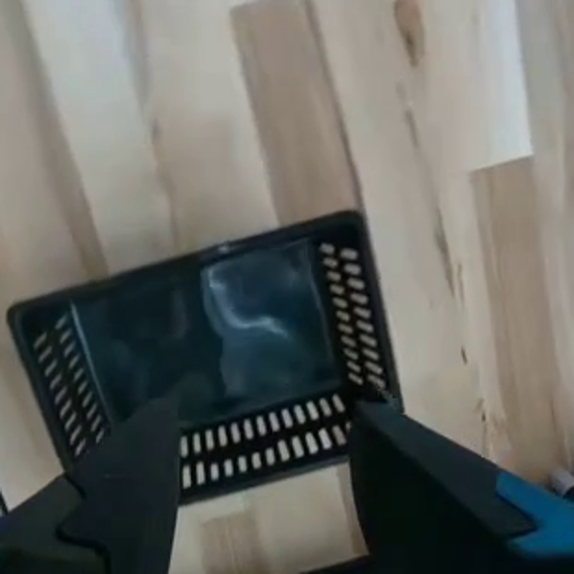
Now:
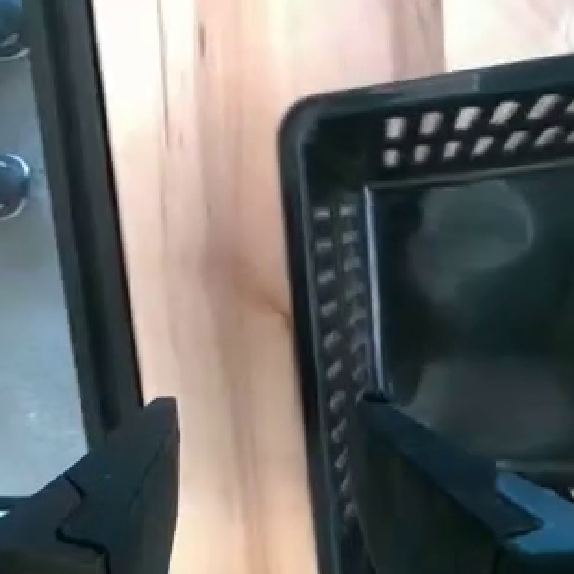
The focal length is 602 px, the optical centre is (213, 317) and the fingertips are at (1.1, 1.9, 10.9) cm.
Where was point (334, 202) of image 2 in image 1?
[51, 329]
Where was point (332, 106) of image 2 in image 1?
[33, 304]
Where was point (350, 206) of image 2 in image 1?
[65, 321]
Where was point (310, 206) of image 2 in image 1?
[29, 345]
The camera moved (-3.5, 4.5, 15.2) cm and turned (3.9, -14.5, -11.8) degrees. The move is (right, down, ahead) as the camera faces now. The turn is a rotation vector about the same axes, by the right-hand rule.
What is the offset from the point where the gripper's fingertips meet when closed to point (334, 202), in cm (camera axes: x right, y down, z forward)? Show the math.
In image 1: (51, 329)
Lens distortion: small
With the camera's turn undone = (51, 329) rotated by (-3.9, 14.5, 11.8) degrees = (203, 352)
Parallax in y = 352 - 202 = 150 px
Pixels from centre = 352 - 317 = 35 px
Depth = (focal length * move down - pixels from centre * move ahead) / parallax = (602 * 4.5 - 35 * 15.2) / 150 = (2709 - 532) / 150 = 2177 / 150 = 14.5 cm
Right of the camera = (x - centre x) * depth / focal length = (334 - 213) * 14.5 / 602 = 2.9 cm
Down from the camera = (y - centre y) * depth / focal length = (202 - 317) * 14.5 / 602 = -2.8 cm
Offset = (right, down, depth) - fingertips = (2.9, -2.8, 14.5) - (1.1, 1.9, 10.9) = (1.8, -4.7, 3.6) cm
Between the fingers? no
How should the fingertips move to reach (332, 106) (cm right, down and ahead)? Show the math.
In image 1: (33, 304)
Lens distortion: small
With the camera's turn undone = (33, 304) rotated by (-3.9, 14.5, 11.8) degrees = (192, 325)
Parallax in y = 325 - 106 = 219 px
Pixels from centre = 325 - 317 = 8 px
Depth = (focal length * move down - pixels from centre * move ahead) / parallax = (602 * 4.5 - 8 * 15.2) / 219 = (2709 - 121.6) / 219 = 2587.4 / 219 = 11.8 cm
Right of the camera = (x - centre x) * depth / focal length = (332 - 213) * 11.8 / 602 = 2.3 cm
Down from the camera = (y - centre y) * depth / focal length = (106 - 317) * 11.8 / 602 = -4.1 cm
Offset = (right, down, depth) - fingertips = (2.3, -4.1, 11.8) - (1.1, 1.9, 10.9) = (1.2, -6.0, 0.9) cm
Between the fingers? no
